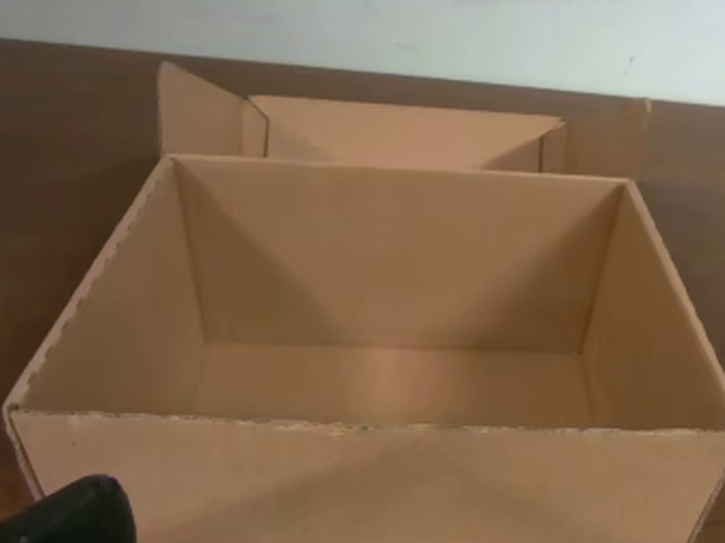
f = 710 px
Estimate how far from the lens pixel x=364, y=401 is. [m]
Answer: 0.319
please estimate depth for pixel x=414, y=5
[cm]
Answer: 57.4
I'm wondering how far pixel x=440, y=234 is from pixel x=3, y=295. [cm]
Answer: 22.6
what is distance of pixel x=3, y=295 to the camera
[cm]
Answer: 38.2
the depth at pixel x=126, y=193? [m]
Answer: 0.459
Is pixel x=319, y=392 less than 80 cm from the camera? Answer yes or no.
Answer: Yes.
